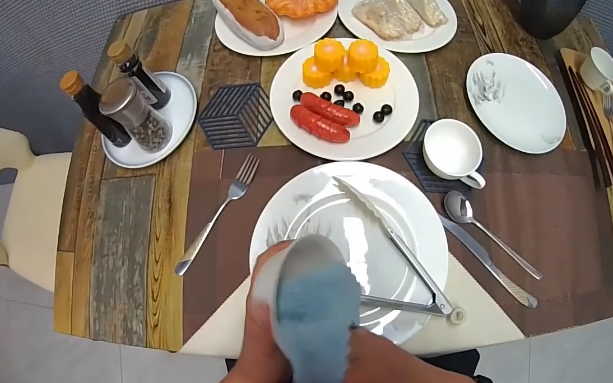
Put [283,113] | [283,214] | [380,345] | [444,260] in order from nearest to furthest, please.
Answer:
[380,345] → [444,260] → [283,214] → [283,113]

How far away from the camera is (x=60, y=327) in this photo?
17.40 inches

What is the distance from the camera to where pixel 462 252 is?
0.435 meters

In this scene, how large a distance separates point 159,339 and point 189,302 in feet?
0.249

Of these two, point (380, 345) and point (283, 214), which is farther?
point (283, 214)

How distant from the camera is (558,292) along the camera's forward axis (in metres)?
0.411

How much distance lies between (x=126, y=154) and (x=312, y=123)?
312 millimetres

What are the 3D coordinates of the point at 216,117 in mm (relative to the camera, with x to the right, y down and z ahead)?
(-145, -121, 542)

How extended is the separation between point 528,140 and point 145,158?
24.67 inches

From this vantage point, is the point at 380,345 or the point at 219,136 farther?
the point at 219,136

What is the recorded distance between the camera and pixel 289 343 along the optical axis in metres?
0.250

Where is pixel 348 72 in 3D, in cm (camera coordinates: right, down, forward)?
(6.4, -18.3, 50.9)

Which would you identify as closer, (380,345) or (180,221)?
(380,345)

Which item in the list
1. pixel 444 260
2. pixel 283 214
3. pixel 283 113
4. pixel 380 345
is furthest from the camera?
pixel 283 113

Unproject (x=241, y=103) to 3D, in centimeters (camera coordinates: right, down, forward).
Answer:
(-10.6, -14.3, 54.5)

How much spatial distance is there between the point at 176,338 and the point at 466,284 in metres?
0.411

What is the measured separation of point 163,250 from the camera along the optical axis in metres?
0.475

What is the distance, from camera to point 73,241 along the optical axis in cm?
49.4

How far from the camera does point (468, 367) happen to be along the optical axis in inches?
21.99

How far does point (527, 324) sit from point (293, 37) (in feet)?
1.965

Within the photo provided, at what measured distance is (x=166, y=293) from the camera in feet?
1.492

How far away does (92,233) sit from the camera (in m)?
0.493

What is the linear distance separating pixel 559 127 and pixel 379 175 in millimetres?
349
